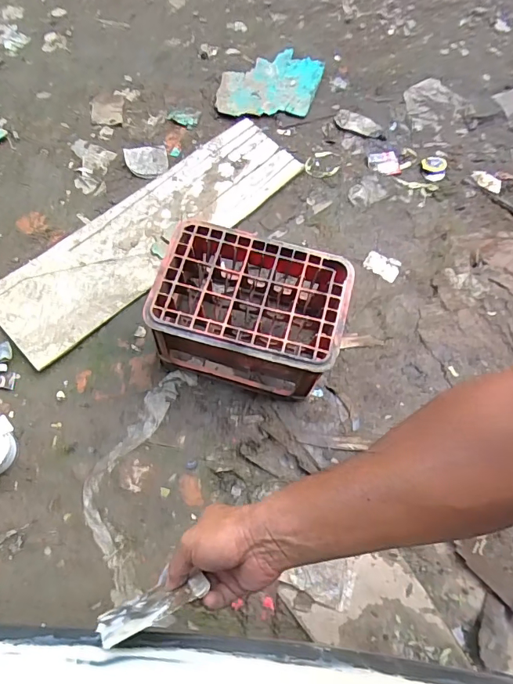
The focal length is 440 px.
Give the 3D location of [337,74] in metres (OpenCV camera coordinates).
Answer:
(0.295, -0.976, 1.641)

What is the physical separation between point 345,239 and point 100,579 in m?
1.066

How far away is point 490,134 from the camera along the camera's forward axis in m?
1.527

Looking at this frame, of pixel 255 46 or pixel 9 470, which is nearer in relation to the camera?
pixel 9 470

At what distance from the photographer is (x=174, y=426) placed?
1042 millimetres

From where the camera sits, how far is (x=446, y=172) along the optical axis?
146.3 centimetres

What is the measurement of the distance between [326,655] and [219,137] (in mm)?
1407

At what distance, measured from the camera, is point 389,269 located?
50.20 inches

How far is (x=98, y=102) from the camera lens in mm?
1444

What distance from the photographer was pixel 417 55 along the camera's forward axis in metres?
1.650

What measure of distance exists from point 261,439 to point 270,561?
2.210 ft

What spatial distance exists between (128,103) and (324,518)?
60.62 inches

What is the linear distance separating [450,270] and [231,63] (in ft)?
3.568

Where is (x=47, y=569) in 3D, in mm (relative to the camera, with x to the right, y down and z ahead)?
(-439, 476, 894)

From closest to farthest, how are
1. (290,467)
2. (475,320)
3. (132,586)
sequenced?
(132,586)
(290,467)
(475,320)

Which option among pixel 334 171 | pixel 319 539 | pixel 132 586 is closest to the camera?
pixel 319 539

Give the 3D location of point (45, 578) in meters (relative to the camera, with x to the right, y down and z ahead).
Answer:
(-0.438, 0.491, 0.885)

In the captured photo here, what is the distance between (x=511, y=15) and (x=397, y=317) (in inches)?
56.54

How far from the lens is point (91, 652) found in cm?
37.7

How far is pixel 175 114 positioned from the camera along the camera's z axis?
1.492 m

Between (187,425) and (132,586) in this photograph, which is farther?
(187,425)

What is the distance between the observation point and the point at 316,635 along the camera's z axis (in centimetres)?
91.4

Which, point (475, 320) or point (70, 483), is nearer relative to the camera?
point (70, 483)
